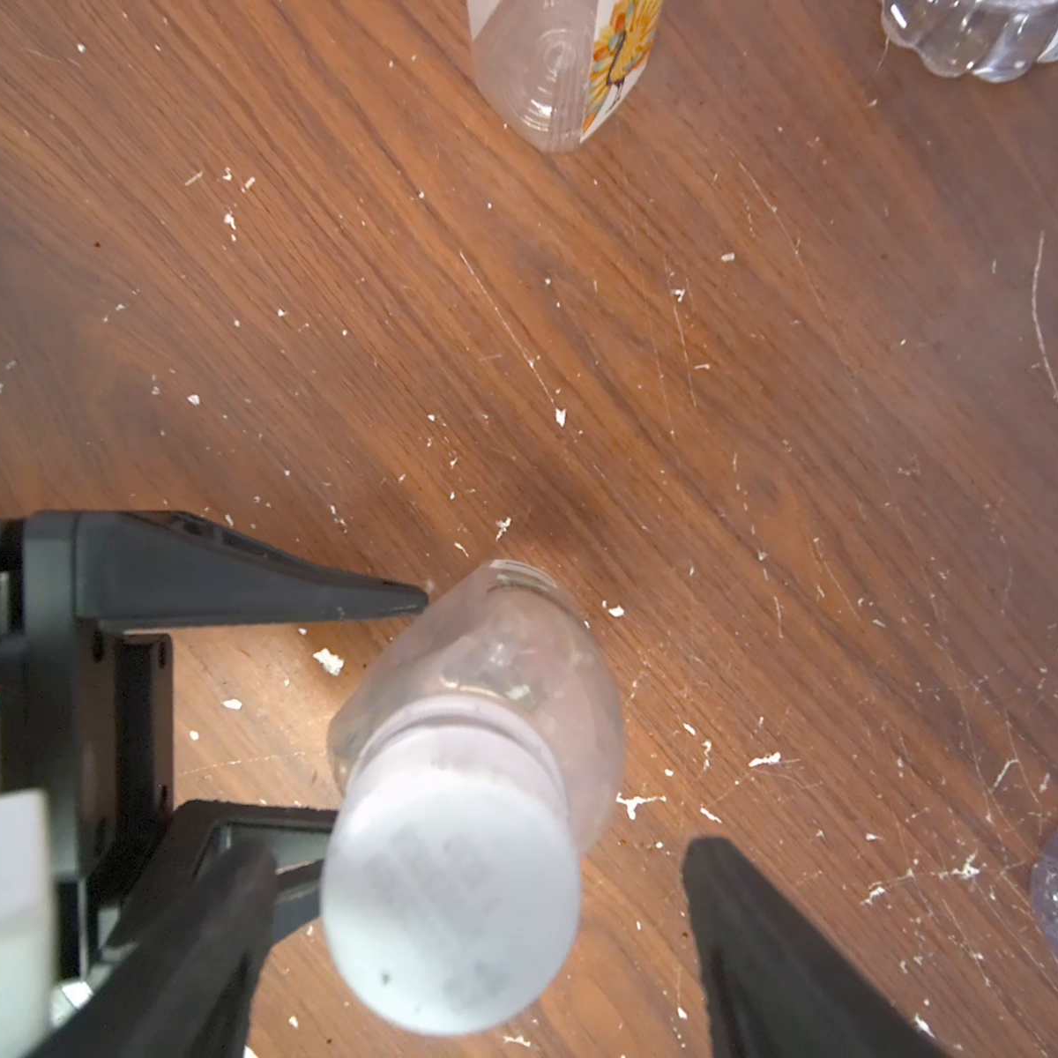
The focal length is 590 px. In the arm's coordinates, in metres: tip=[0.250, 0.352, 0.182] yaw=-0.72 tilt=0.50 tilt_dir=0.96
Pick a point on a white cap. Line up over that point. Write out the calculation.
White cap: at (457, 967)
Spot straight below the gripper: (458, 871)
Error right in the picture ≈ 0.000 m
Error up in the picture ≈ -0.008 m
Picture right, in the arm's axes = (cos(yaw), sin(yaw)) = (cos(-0.72), sin(-0.72)) = (0.752, -0.659)
Picture up, in the arm's axes = (-sin(yaw), cos(yaw)) = (0.659, 0.752)
Move = error right × picture right + error up × picture up = 0.000 × (0.752, -0.659) + (-0.008) × (0.659, 0.752) = (-0.005, -0.006) m
Goal = tip + move = (0.250, 0.352) + (-0.005, -0.006) = (0.245, 0.346) m
Length of the move = √((-0.005)² + (-0.006)²) = 0.008 m
Already lined up (within 0.02 m)? 0.008 < 0.02, so yes
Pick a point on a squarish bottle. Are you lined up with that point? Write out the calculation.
Squarish bottle: at (557, 53)
Spot straight below the gripper: (458, 871)
Error right in the picture ≈ 0.027 m
Error up in the picture ≈ 0.211 m
Picture right, in the arm's axes = (cos(yaw), sin(yaw)) = (cos(-0.72), sin(-0.72)) = (0.752, -0.659)
Picture up, in the arm's axes = (-sin(yaw), cos(yaw)) = (0.659, 0.752)
Move = error right × picture right + error up × picture up = 0.027 × (0.752, -0.659) + 0.211 × (0.659, 0.752) = (0.159, 0.141) m
Goal = tip + move = (0.250, 0.352) + (0.159, 0.141) = (0.409, 0.493) m
Length of the move = √(0.159² + 0.141²) = 0.213 m
Lined up (within 0.02 m)? 0.213 ≥ 0.02, so no
